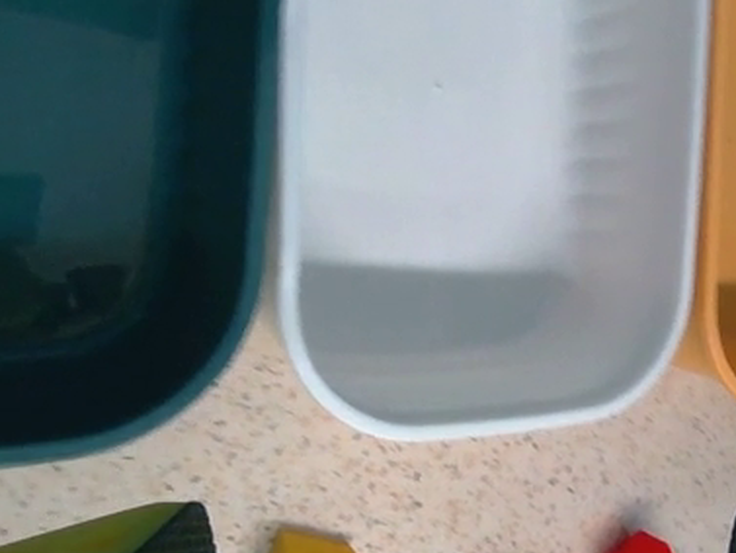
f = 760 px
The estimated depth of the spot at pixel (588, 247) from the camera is 33 cm.
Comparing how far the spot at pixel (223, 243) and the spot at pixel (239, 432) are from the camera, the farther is the spot at pixel (239, 432).
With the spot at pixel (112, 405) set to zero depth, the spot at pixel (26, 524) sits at 4 cm.
